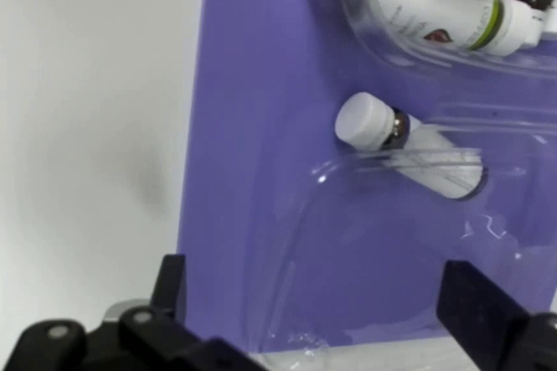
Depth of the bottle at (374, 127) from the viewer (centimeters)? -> Roughly 19.8 centimetres
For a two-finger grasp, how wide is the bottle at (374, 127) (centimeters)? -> Roughly 2.1 centimetres
